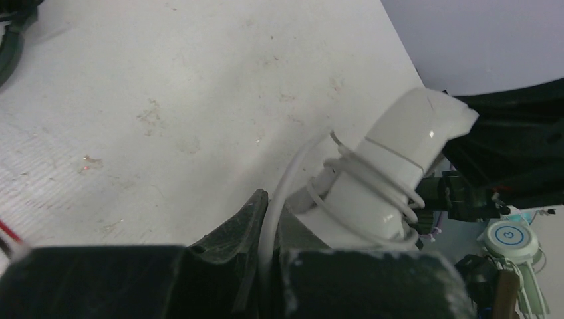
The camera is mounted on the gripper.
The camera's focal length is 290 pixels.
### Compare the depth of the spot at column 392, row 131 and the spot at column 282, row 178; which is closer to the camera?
spot at column 392, row 131

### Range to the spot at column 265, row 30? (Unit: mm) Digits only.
388

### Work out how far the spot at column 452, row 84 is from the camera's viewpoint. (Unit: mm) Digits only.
679

